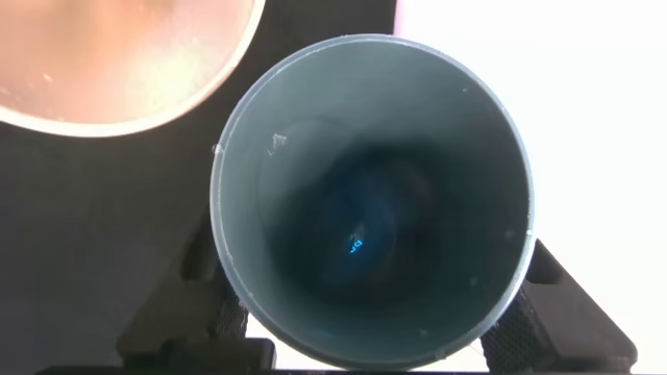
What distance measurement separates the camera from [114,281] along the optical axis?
244 mm

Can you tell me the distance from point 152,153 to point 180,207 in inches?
2.26

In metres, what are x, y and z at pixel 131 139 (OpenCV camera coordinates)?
(-0.117, -0.031, 0.197)

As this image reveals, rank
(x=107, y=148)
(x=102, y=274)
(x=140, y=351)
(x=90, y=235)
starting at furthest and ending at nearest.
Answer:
(x=102, y=274) → (x=90, y=235) → (x=107, y=148) → (x=140, y=351)

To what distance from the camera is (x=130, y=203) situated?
22.0 cm

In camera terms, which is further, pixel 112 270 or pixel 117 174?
pixel 112 270

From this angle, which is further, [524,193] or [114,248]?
[114,248]

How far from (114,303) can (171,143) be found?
13.6 centimetres

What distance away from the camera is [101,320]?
0.829 ft

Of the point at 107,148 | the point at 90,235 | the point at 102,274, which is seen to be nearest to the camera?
the point at 107,148

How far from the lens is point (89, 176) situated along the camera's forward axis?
189mm

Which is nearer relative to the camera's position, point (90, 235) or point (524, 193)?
point (524, 193)

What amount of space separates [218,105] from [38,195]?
0.113 metres

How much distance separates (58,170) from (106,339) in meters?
0.163

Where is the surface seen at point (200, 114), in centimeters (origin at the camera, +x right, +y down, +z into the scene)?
(-8.7, -5.2, 22.5)

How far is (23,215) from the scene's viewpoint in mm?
172

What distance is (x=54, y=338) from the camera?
0.228 metres

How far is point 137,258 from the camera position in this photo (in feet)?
0.819

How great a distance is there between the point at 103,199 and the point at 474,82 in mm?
215

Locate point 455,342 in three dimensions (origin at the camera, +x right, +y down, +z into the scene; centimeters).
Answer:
(2.4, 2.9, 6.4)

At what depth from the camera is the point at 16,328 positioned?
203 millimetres

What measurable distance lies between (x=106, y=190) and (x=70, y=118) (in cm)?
14.7

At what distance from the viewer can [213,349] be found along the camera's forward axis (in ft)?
0.215
